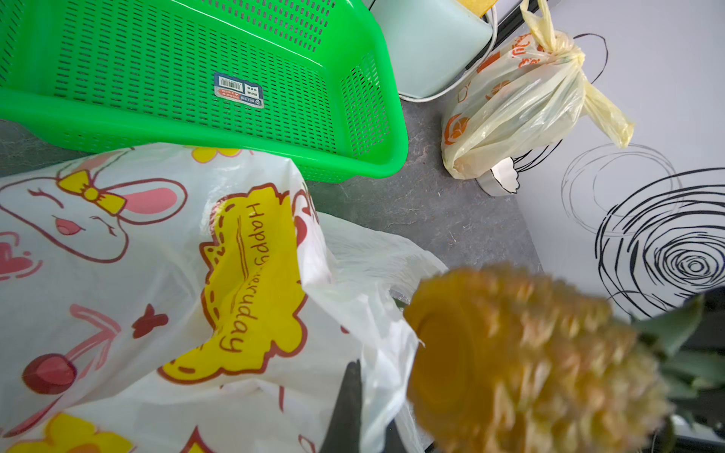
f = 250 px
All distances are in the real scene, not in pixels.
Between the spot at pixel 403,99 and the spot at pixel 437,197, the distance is 19.9 cm.
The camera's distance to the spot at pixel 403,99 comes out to 51.1 cm.
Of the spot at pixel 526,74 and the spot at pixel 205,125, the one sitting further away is the spot at pixel 526,74.
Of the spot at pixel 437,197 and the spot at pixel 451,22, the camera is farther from the spot at pixel 437,197.
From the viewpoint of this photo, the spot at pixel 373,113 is 34.9 cm away.
